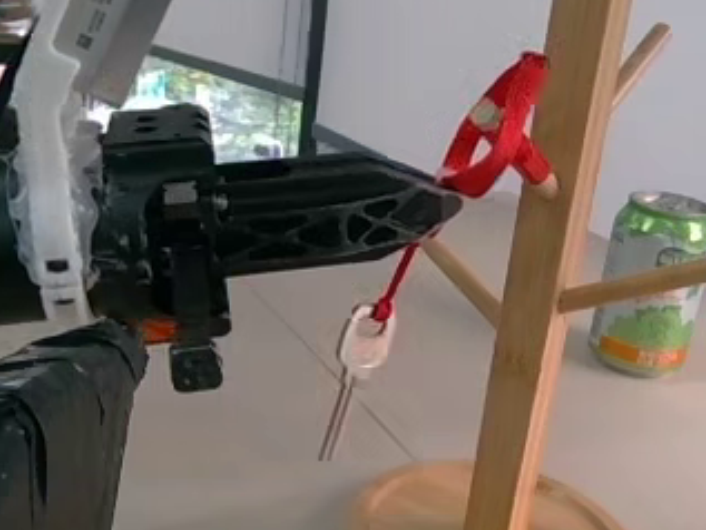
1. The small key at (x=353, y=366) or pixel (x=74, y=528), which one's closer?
Pixel (x=74, y=528)
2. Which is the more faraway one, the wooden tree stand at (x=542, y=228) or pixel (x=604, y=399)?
Pixel (x=604, y=399)
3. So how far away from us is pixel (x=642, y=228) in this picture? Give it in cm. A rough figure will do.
55 centimeters
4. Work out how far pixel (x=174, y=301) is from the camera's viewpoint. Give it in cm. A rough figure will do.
25 centimeters
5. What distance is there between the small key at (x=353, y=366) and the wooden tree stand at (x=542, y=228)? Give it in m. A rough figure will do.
0.09 meters
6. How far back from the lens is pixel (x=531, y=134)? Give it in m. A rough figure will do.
0.29 meters
